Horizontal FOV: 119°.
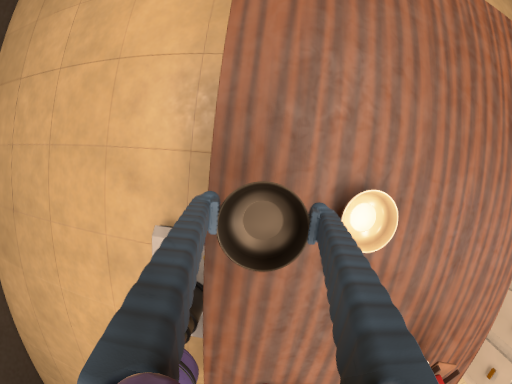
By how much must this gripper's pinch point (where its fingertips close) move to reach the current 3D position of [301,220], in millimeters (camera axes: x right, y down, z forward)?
(46, 4, -7)

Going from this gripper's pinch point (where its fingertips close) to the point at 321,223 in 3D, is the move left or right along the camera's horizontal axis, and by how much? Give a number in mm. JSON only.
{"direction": "right", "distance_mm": 59}

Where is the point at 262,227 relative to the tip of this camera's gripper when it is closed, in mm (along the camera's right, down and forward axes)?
(-1, 16, 18)

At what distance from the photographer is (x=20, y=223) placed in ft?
4.464

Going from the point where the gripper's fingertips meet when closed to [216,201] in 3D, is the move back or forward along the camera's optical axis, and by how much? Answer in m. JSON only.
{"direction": "back", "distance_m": 0.034}

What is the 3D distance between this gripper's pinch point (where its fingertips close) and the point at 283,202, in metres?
0.031

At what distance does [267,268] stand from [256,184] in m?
0.103

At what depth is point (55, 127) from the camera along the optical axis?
1.252 m

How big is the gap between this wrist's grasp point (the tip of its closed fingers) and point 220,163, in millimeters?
155

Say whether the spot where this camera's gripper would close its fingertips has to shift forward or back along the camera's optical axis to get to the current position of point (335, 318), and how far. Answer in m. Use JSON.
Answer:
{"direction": "back", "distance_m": 0.191}

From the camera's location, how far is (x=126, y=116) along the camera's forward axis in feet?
4.060

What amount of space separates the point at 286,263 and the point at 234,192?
105 millimetres

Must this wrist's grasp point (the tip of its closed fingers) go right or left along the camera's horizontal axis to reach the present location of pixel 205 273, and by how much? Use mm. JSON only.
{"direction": "left", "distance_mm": 105}

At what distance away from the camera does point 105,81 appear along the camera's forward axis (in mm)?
1209

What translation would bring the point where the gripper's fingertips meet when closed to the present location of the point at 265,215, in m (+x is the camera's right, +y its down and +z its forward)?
(0.003, 0.000, 0.015)

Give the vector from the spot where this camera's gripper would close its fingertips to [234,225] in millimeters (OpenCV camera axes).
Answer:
(-37, 13, 13)

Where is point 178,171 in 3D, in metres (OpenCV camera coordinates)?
(-0.416, -0.110, 1.273)

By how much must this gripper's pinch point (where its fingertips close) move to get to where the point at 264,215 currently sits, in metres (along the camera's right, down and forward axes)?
(0.001, 0.000, 0.015)

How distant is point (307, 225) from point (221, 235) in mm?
102

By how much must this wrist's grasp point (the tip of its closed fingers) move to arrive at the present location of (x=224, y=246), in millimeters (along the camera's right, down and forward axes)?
(-47, 35, -14)
